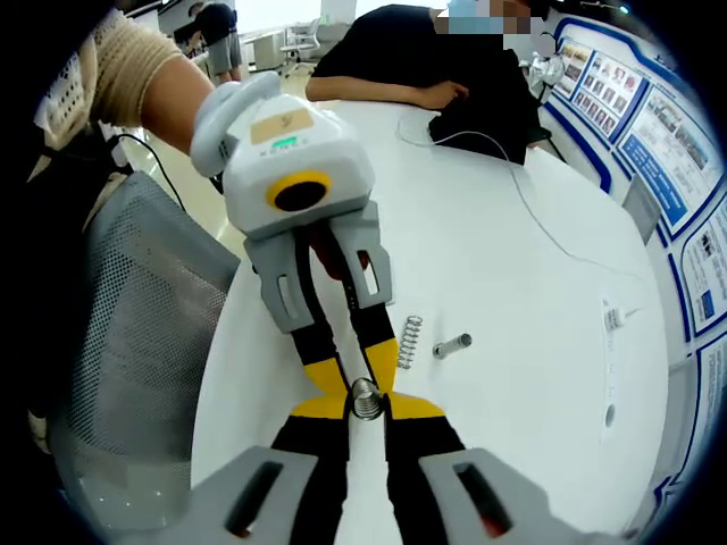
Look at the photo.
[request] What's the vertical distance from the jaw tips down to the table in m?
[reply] Roughly 0.093 m
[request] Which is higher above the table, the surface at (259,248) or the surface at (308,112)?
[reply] The surface at (308,112)
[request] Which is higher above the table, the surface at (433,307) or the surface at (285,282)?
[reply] The surface at (285,282)
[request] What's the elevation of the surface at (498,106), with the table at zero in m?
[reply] Roughly 0.112 m
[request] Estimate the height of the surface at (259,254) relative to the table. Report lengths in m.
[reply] Roughly 0.112 m
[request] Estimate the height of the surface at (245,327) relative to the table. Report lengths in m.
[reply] Roughly 0.000 m
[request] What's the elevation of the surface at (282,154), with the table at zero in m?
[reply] Roughly 0.181 m
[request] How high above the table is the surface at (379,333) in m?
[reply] Roughly 0.093 m
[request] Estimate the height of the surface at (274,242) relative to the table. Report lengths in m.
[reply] Roughly 0.115 m
